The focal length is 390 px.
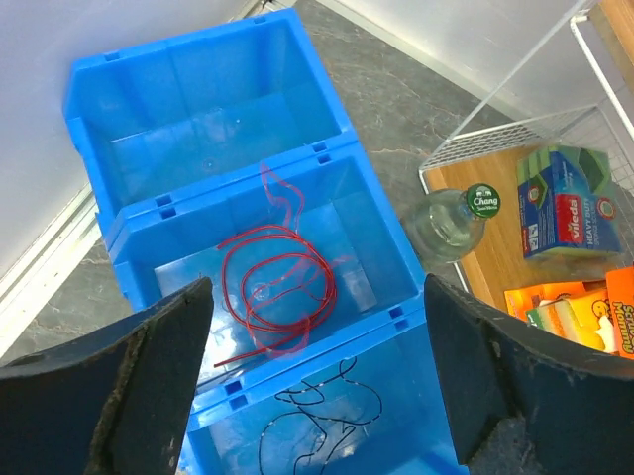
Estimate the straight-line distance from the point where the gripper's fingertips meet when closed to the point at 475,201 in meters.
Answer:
0.177

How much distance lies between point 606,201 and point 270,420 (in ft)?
1.342

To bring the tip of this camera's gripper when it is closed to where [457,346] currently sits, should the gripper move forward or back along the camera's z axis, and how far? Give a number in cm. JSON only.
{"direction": "back", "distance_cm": 3.5}

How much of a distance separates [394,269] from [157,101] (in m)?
0.290

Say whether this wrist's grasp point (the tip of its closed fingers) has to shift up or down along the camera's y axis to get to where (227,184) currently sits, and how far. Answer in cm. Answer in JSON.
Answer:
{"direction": "up", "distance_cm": 6.3}

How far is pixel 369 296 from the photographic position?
0.413 m

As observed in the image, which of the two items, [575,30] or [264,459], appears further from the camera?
[264,459]

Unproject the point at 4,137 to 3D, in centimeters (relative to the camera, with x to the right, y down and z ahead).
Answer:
(-26.8, -8.5, 32.3)

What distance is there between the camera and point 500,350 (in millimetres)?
87

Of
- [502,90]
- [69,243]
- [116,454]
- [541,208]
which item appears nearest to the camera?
[116,454]

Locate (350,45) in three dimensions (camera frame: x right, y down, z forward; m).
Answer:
(0.035, -0.253, 0.505)

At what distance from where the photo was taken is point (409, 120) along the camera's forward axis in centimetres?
48.5

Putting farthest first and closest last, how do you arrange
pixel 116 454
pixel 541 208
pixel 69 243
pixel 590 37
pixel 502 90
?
pixel 502 90
pixel 541 208
pixel 69 243
pixel 590 37
pixel 116 454

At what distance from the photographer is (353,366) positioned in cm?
39.4

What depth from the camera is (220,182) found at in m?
0.312

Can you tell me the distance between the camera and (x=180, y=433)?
116 mm

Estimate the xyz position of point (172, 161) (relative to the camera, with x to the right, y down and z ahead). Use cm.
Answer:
(-16.5, -8.4, 42.5)

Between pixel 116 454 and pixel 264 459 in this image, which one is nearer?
pixel 116 454

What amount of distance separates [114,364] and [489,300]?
0.413 metres

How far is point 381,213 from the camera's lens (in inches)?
12.85

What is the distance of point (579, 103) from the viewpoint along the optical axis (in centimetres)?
46.9

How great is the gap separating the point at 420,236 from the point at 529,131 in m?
0.226

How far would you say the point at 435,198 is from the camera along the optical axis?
1.058ft

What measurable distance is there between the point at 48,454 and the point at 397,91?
1.659 feet

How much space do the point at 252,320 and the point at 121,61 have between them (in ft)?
0.864

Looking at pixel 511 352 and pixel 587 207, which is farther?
pixel 587 207

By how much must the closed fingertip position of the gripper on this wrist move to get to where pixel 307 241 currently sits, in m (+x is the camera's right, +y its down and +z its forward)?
(-0.015, -0.016, 0.274)
